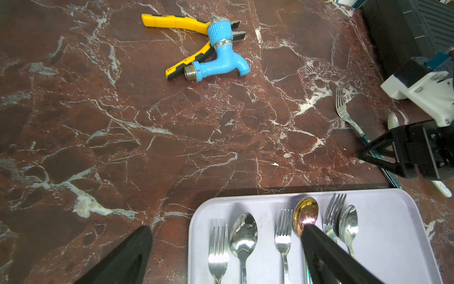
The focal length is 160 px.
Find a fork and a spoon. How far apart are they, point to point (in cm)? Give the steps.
Fork: pixel (218, 256), depth ≈ 19.3 cm
Spoon: pixel (245, 233), depth ≈ 19.0 cm
Gap across the image ≈ 4.3 cm
Depth gap = 19.3 − 19.0 = 0.3 cm
Total distance = √(gap across the image² + depth gap²) = √(4.3² + 0.3²) = 4.3 cm
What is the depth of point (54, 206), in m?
0.18
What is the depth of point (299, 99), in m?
0.30
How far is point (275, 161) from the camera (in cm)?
25.2
